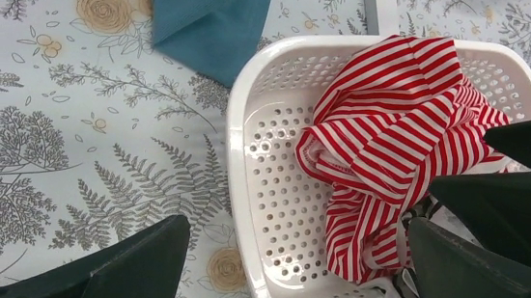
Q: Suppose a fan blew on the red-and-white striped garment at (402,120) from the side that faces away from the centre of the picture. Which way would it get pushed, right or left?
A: Left
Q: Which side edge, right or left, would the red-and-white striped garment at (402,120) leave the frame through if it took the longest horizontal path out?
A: Left
